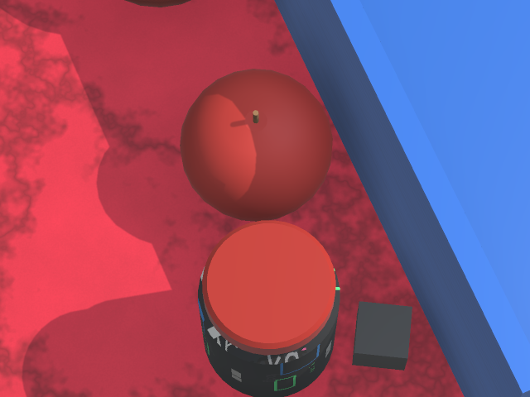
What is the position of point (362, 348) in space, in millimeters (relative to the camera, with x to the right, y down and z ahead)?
(44, 68, 839)

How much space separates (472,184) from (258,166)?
0.118m

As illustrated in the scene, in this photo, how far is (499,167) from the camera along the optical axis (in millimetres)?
888

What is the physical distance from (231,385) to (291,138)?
11.8 cm

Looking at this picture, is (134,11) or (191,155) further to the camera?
(134,11)

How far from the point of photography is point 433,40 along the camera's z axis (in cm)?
90.9

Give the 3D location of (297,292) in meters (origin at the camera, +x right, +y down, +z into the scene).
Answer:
(0.014, 0.039, 0.773)

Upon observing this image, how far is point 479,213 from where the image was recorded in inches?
34.69

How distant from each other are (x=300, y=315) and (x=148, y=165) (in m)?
0.156

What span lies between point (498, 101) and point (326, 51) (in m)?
0.105

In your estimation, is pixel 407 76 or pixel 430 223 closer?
pixel 430 223

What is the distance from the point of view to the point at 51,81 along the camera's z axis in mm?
906

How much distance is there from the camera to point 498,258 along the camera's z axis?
0.874 m

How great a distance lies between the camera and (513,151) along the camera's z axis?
89.1cm

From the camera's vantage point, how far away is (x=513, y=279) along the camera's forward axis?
2.857 ft

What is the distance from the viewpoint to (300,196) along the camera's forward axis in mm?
844

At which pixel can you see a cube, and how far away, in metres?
[382, 336], 0.841 metres
